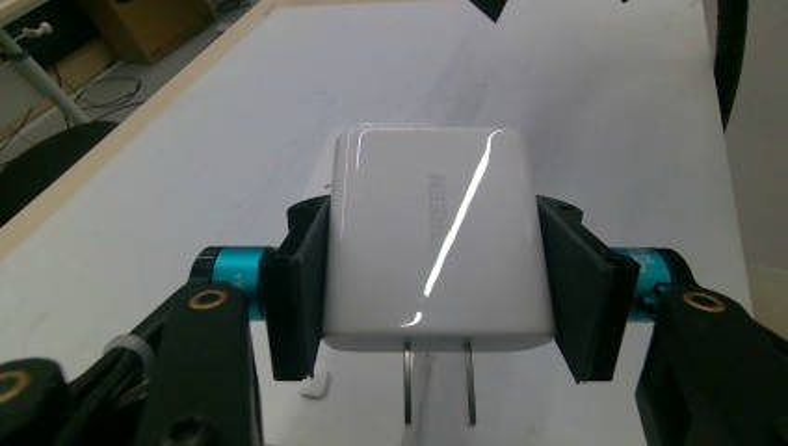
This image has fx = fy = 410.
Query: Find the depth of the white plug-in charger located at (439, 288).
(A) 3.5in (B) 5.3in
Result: (A) 3.5in
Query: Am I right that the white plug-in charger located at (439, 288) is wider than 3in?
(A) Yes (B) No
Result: (B) No
